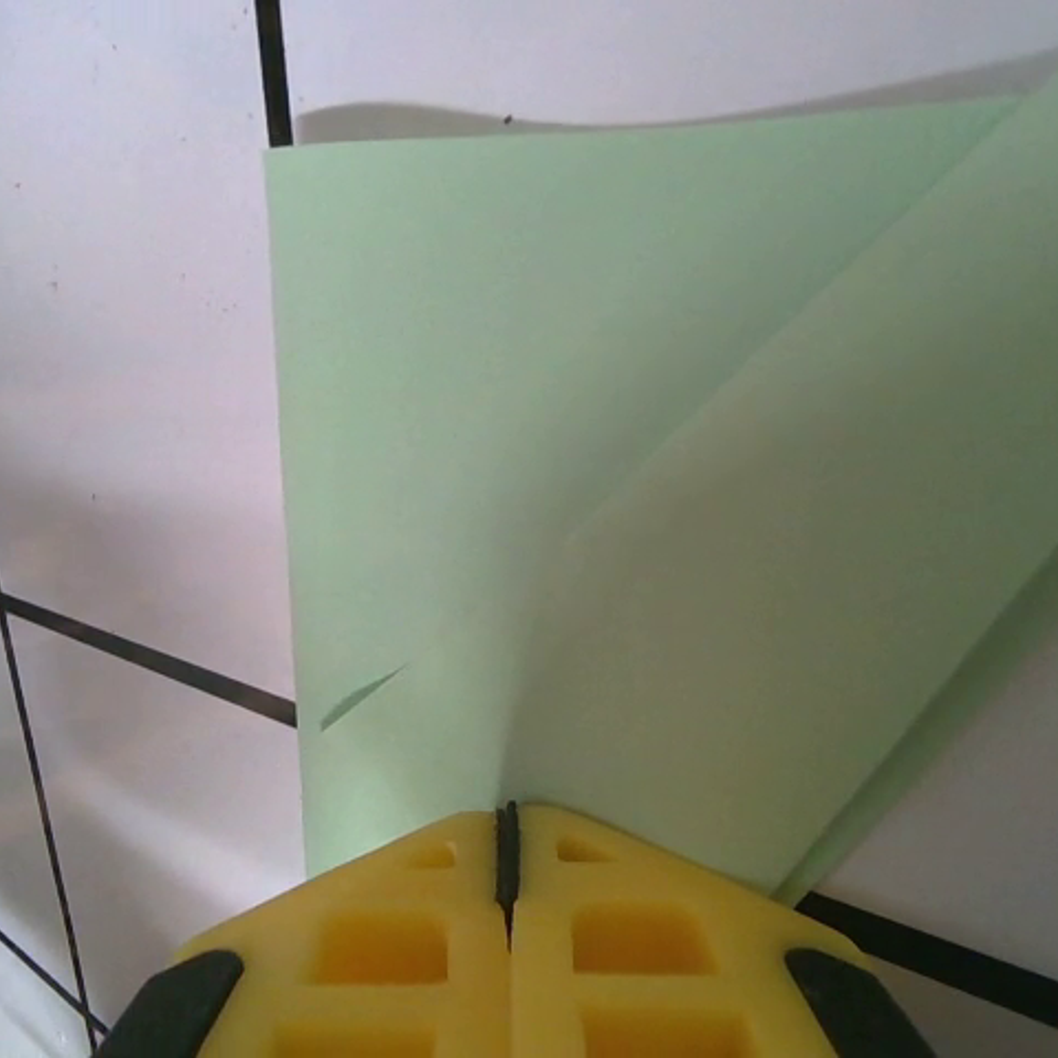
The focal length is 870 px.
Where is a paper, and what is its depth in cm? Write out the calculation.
Location: (691, 435)
Opposite edges: (733, 125), (778, 884)
Apparent span = sqrt((778 - 733)**2 + (884 - 125)**2) = 760 px
Actual span ~ 6.2 cm
Depth = focal length * actual span / apparent span = 870 * 6.2 / 760 = 7.1 cm
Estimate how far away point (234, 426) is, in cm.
10.9
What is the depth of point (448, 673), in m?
0.095
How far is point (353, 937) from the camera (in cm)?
7.1
